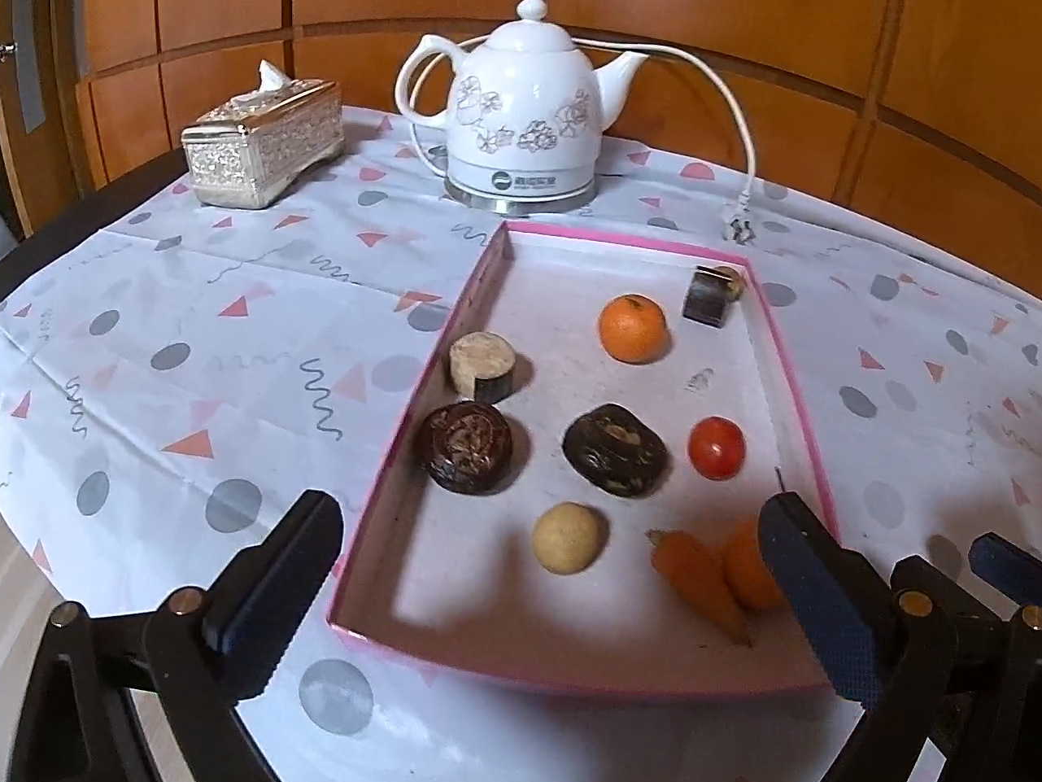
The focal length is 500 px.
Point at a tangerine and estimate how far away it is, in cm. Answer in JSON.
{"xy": [634, 329], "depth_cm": 27.3}
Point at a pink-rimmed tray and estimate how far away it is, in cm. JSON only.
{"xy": [472, 299], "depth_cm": 30.3}
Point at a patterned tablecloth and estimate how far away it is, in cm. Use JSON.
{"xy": [146, 348], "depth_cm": 26.9}
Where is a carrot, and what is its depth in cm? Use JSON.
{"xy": [699, 579], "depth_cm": 17.4}
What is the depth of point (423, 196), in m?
0.46
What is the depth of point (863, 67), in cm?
40.2
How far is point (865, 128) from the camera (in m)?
0.45
